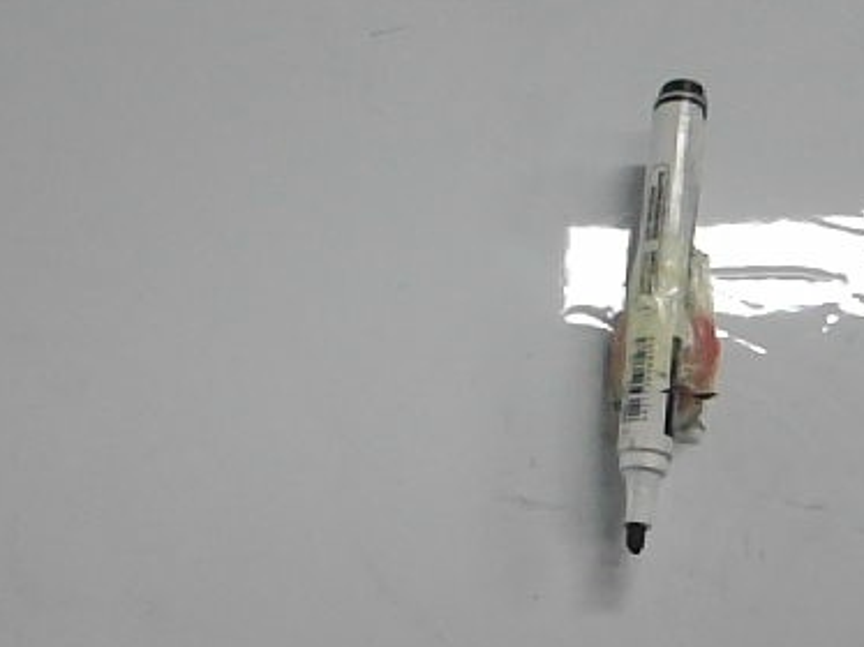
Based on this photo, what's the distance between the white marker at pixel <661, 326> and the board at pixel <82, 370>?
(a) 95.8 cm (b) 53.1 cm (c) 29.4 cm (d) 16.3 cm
(d) 16.3 cm
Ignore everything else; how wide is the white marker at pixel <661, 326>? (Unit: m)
0.016 m
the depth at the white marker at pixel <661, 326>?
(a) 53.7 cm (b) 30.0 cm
(b) 30.0 cm
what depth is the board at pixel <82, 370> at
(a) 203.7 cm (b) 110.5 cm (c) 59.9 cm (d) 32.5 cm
(d) 32.5 cm
